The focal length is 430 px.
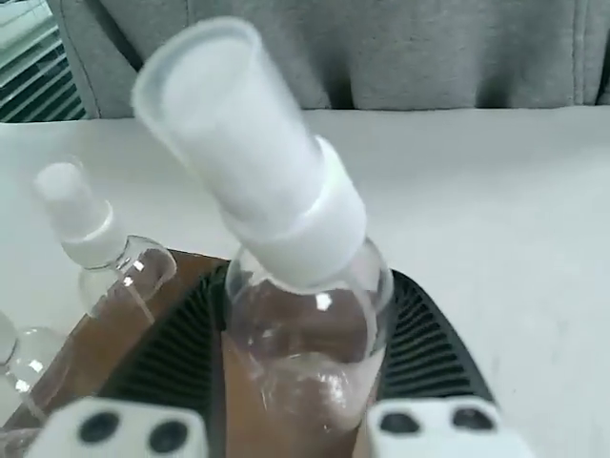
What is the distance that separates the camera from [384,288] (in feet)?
0.379

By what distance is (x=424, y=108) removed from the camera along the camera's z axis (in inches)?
15.75

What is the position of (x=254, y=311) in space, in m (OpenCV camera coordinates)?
(-0.015, 0.021, 0.111)

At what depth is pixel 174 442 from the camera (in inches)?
2.86

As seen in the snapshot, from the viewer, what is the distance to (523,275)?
27.0 cm

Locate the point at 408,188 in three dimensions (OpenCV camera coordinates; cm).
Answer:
(7.8, -3.3, 35.1)

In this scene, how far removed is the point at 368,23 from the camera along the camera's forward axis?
35.0cm

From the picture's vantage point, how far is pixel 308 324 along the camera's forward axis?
0.353 feet

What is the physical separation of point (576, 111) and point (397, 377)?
0.382 meters

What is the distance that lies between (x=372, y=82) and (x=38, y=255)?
32.4cm

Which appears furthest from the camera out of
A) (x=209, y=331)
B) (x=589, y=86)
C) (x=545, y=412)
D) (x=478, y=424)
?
(x=589, y=86)

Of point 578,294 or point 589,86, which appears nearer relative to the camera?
point 578,294

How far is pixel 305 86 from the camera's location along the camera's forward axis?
41.0 centimetres

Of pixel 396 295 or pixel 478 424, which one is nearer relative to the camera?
pixel 478 424

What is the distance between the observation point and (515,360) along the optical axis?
0.232 m

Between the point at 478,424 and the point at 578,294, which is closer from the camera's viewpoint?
the point at 478,424

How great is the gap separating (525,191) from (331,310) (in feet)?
0.890

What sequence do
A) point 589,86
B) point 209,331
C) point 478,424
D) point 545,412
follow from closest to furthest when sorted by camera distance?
1. point 478,424
2. point 209,331
3. point 545,412
4. point 589,86

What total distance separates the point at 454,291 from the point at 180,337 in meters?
0.208

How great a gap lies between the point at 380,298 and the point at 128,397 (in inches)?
2.50

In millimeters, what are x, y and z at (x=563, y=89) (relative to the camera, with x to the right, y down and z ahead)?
(210, -117, 362)

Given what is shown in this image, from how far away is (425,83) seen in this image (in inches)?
14.80

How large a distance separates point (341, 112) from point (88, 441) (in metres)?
0.406
